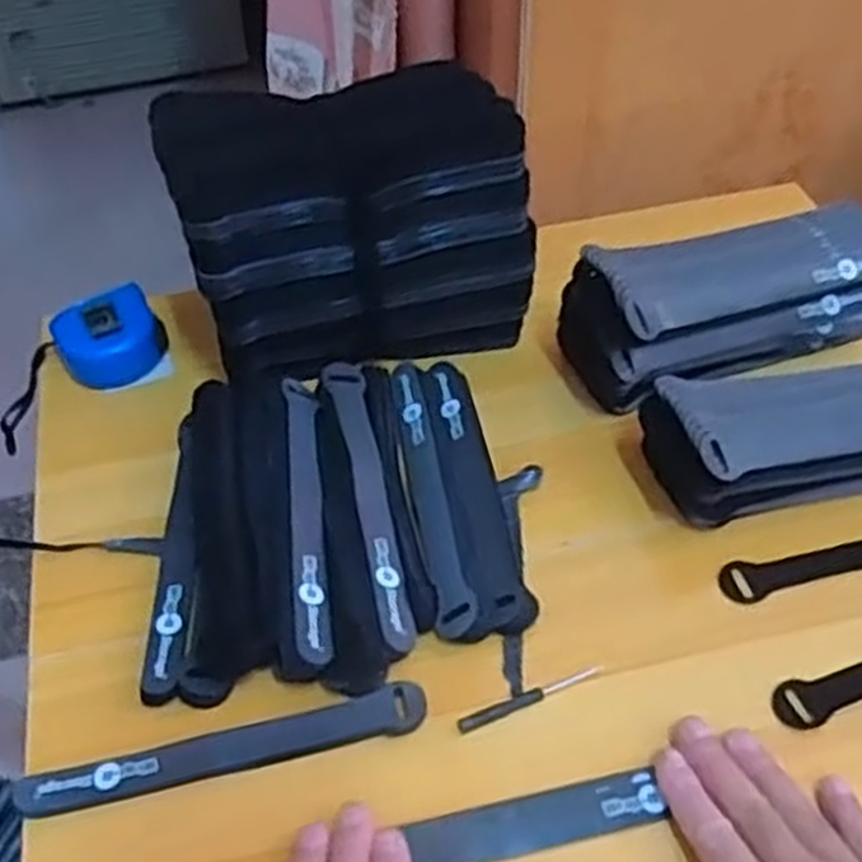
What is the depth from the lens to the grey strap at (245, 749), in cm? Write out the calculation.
Edges: (15, 806), (428, 700)
Real size parallel to the image plane ≈ 21.1 cm
Size in the image = √((428 - 15)² + (806 - 700)²) = 426 px
Focal length ≈ 1000 px
Depth = focal length · real size / size in the image = 1000 · 21.1 / 426 = 49.5 cm
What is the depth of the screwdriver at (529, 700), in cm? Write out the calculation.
Edges: (456, 728), (600, 667)
Real size parallel to the image plane ≈ 8.0 cm
Size in the image = √((600 - 456)² + (728 - 667)²) = 156 px
Depth = focal length · real size / size in the image = 1000 · 8.0 / 156 = 51.3 cm
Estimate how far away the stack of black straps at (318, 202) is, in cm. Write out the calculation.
Edges: (179, 219), (533, 221)
Real size parallel to the image plane ≈ 22.3 cm
Size in the image = √((533 - 179)² + (221 - 219)²) = 354 px
Depth = focal length · real size / size in the image = 1000 · 22.3 / 354 = 63.0 cm
